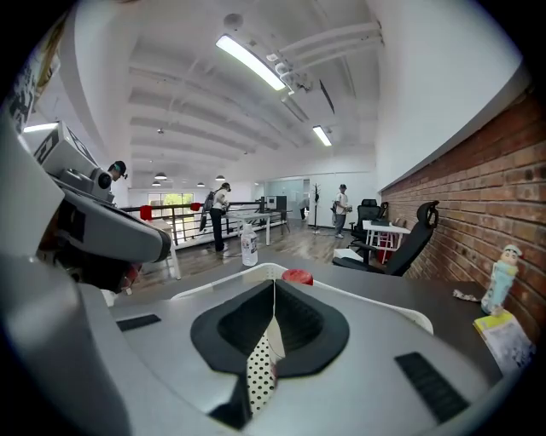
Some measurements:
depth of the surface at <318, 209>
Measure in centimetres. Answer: 492.2 centimetres
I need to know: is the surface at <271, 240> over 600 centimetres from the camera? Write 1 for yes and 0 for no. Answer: 0
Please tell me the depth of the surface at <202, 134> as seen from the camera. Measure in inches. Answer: 152.4 inches
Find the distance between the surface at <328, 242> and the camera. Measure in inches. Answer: 127.5 inches
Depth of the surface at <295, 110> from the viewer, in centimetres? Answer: 201.8 centimetres
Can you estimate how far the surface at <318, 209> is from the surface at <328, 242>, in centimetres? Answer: 196.3 centimetres
